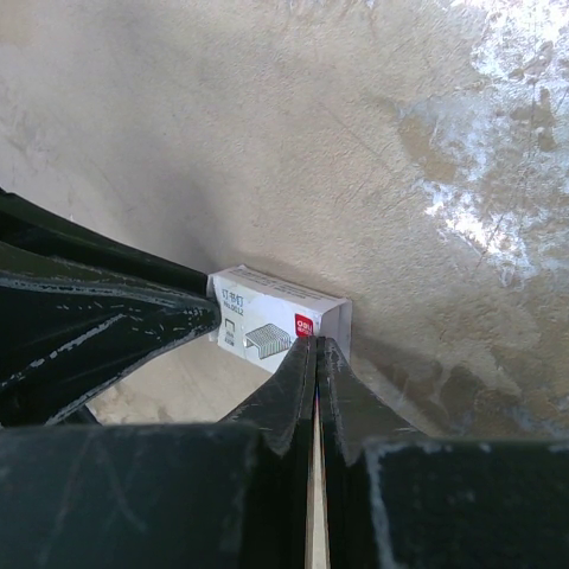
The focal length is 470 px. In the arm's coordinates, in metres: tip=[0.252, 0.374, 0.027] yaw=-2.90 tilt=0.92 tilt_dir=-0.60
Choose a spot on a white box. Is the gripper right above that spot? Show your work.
White box: at (267, 311)
Going straight down, the gripper lands at: (347, 335)
Offset right in the image ≈ -0.021 m
Offset up in the image ≈ 0.008 m
Image right, in the arm's axes = (cos(yaw), sin(yaw)) = (cos(-2.90), sin(-2.90)) = (-0.971, -0.239)
Image up, in the arm's axes = (-sin(yaw), cos(yaw)) = (0.239, -0.971)
Move = offset right × image right + offset up × image up = -0.021 × (-0.971, -0.239) + 0.008 × (0.239, -0.971) = (0.022, -0.003) m
Target = tip + move = (0.252, 0.374) + (0.022, -0.003) = (0.274, 0.371) m
Distance to move = √(0.022² + (-0.003)²) = 0.022 m
Lined up (within 0.02 m)? 0.022 ≥ 0.02, so no
